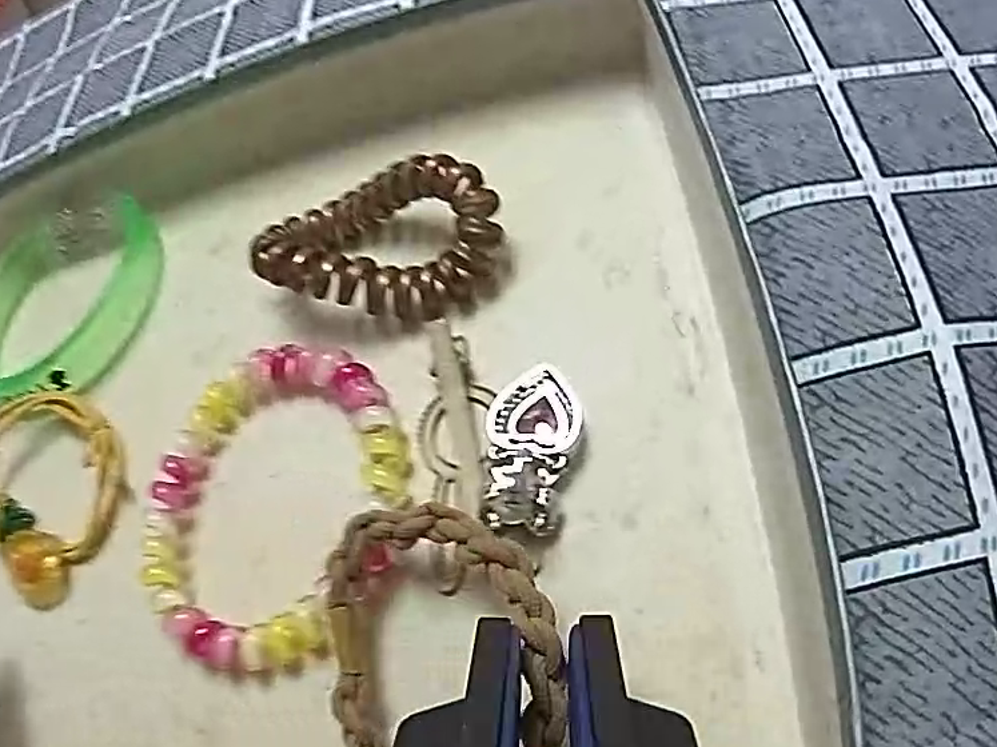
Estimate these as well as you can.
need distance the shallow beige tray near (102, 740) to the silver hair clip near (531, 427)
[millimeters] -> Roughly 120 millimeters.
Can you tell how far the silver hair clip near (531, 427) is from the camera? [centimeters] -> Roughly 16.2 centimeters.
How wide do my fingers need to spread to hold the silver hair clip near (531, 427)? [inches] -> Around 0.7 inches, I'd say.
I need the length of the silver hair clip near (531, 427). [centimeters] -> 3.4 centimeters end to end.
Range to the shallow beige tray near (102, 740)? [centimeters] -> Around 15.9 centimeters.
